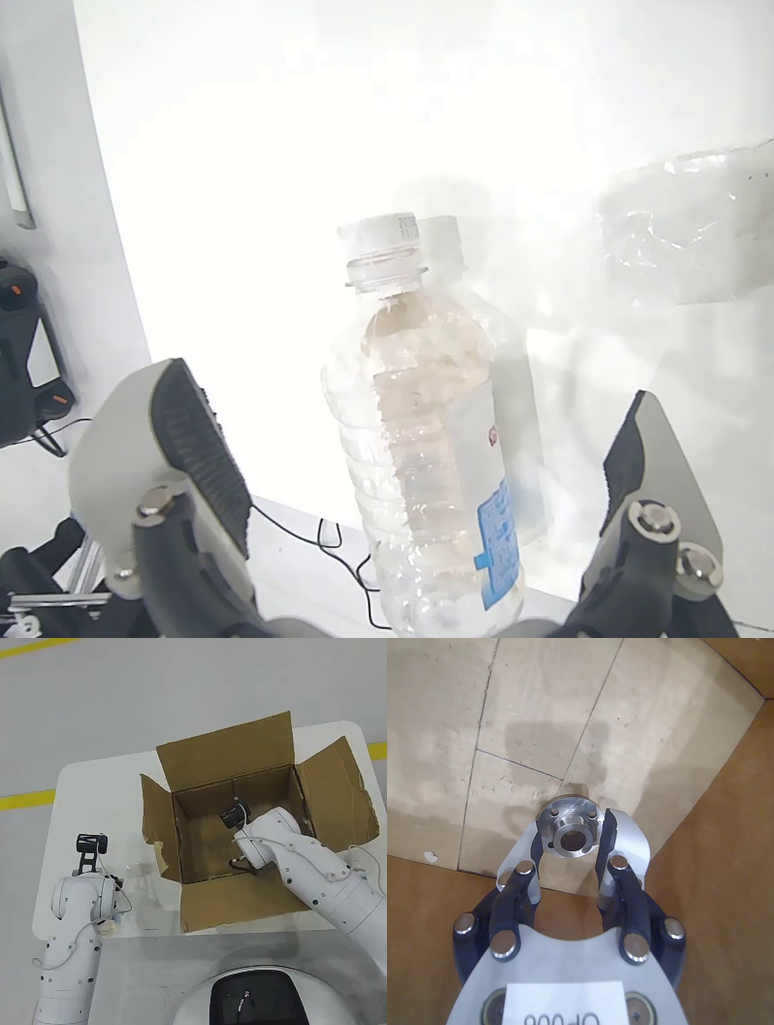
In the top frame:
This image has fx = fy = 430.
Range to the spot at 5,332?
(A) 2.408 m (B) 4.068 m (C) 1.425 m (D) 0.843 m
C
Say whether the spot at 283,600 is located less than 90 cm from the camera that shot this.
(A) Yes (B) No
B
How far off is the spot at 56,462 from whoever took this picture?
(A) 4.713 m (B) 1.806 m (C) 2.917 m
B
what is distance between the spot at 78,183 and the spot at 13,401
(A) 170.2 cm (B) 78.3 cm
B
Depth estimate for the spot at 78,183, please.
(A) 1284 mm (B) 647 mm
A
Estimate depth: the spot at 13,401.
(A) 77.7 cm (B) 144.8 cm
B
